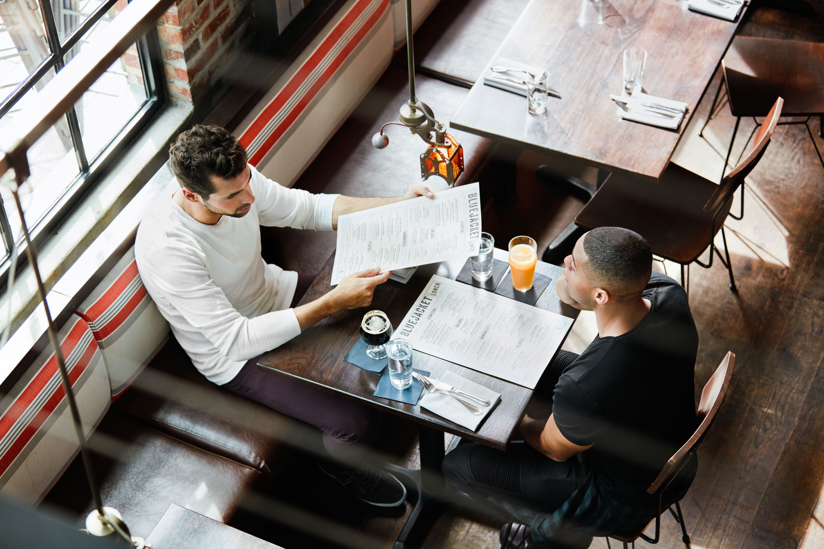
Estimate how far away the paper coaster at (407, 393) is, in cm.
211.3
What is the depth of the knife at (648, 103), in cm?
289.6
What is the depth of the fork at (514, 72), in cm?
307.4
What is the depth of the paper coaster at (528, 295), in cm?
232.6
